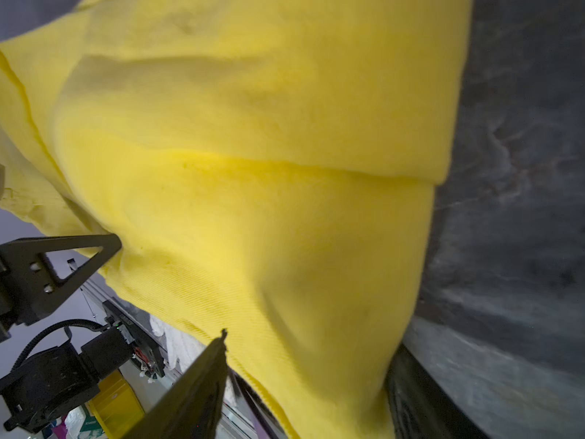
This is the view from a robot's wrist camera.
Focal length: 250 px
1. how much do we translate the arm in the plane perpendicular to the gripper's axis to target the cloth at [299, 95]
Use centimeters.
0.1 left / 8.5 up
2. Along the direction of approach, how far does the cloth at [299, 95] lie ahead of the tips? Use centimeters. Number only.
1.1
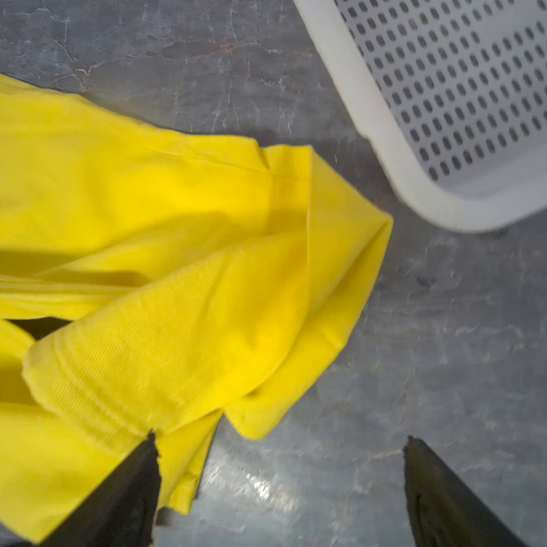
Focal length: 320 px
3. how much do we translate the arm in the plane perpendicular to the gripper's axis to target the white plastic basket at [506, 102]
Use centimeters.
17.8 right / 9.2 up
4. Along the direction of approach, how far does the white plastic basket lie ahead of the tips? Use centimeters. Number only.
22.1
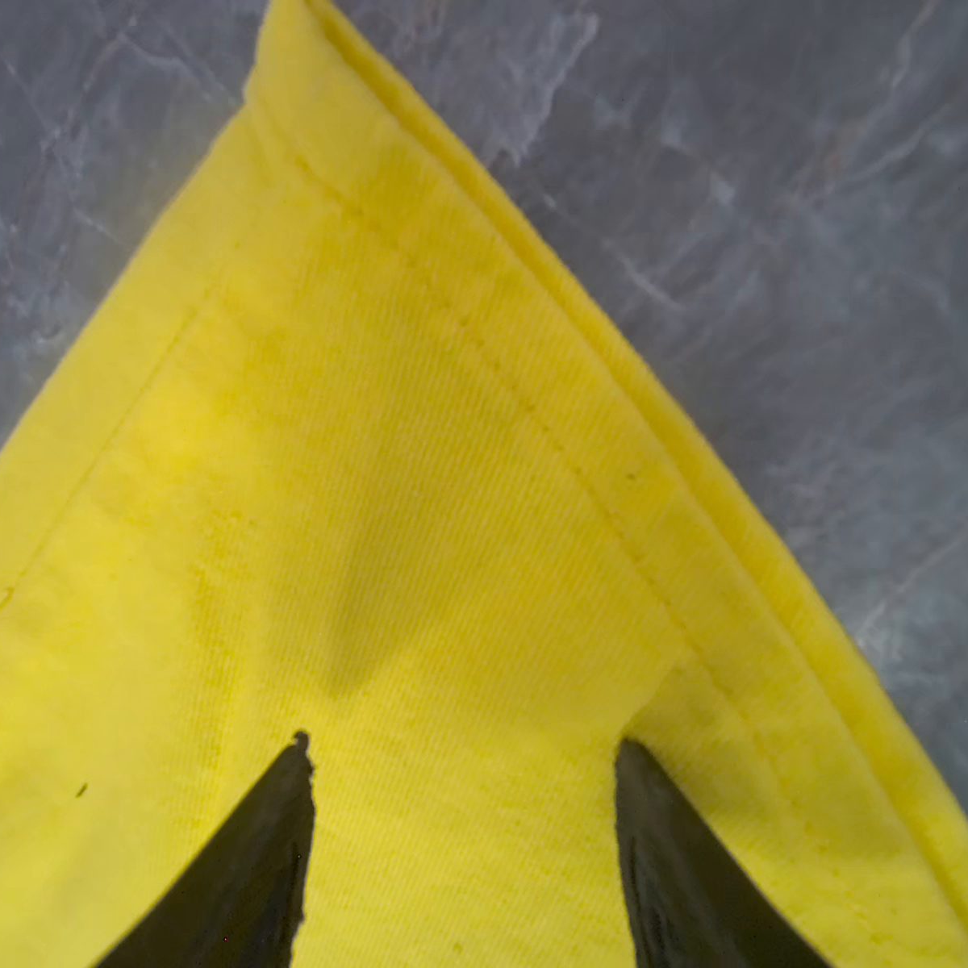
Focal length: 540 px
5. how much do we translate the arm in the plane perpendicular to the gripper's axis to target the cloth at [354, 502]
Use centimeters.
1.8 left / 4.1 up
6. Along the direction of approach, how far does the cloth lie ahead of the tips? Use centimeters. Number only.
2.1
